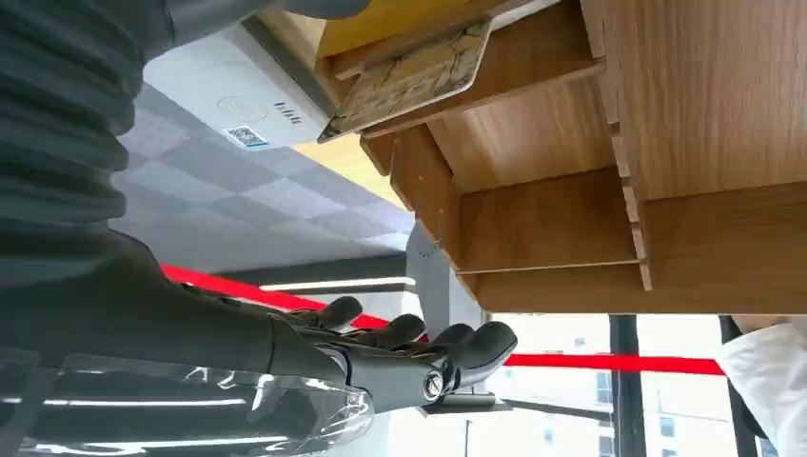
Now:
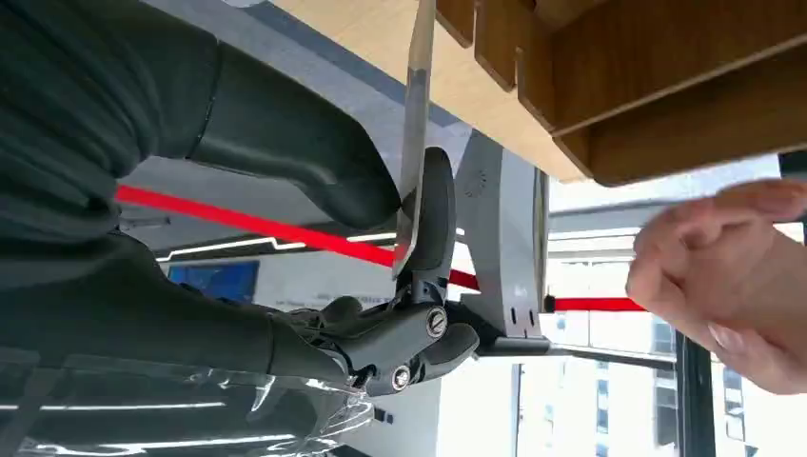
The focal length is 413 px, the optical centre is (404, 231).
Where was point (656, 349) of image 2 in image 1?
[598, 399]
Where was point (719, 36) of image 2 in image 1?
[581, 248]
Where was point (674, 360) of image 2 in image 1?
[610, 410]
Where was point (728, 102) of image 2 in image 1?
[592, 278]
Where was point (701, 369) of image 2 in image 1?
[635, 419]
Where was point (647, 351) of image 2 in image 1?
[588, 402]
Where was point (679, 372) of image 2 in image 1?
[615, 422]
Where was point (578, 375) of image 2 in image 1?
[524, 426]
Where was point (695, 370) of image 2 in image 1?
[629, 420]
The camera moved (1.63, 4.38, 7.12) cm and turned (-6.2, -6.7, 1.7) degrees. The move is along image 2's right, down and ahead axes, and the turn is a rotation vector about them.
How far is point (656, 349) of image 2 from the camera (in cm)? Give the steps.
Match in image 1: (598, 399)
Lens distortion: small
Corrected for the turn = (598, 399) rotated by (6.2, 6.7, -1.7) degrees = (656, 351)
Parallax in y = 351 - 349 = 2 px, too small to triangulate
Depth ≈ 310.3 cm
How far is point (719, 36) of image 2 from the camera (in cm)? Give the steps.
Match in image 1: (581, 248)
Lens distortion: small
Corrected for the turn = (581, 248) rotated by (6.2, 6.7, -1.7) degrees = (642, 197)
Parallax in y = 197 - 36 = 161 px
Pixels from centre = 197 - 231 = -34 px
Depth = (focal length · move down - pixels from centre · move ahead) / parallax = (413 · 4.38 - (-34) · 7.12) / 161 = (1808.94 - (-242.08)) / 161 = 2051.02 / 161 = 12.7 cm
